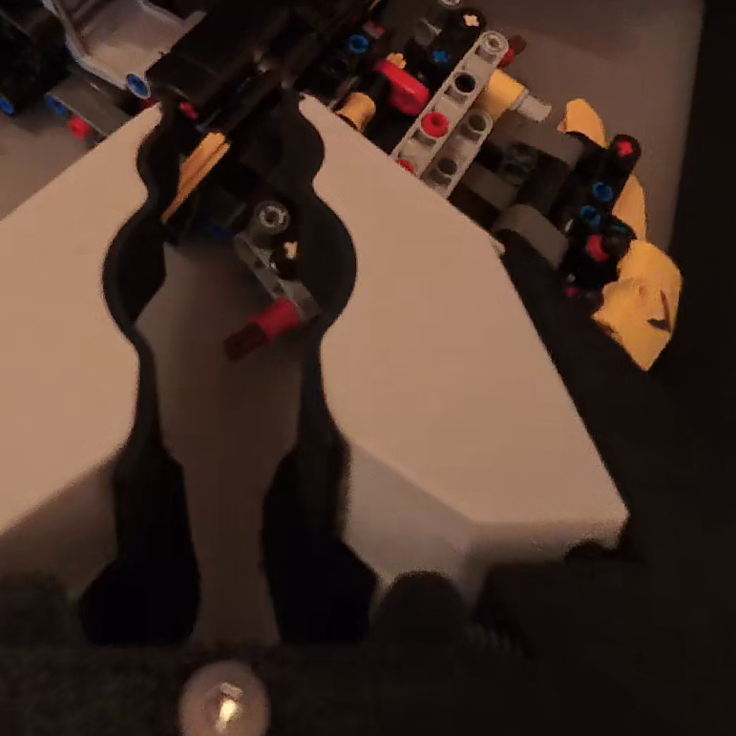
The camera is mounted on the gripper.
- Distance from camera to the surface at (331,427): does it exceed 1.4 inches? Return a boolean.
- True
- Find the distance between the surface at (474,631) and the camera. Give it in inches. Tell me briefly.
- The depth is 2.8 inches.
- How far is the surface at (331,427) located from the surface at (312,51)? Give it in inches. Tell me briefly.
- ~3.8 inches
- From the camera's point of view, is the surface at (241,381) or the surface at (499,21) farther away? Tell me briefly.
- Looks like the surface at (499,21).
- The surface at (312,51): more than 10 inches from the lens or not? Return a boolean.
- False
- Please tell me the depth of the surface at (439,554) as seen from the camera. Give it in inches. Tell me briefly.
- 2.9 inches from the camera.
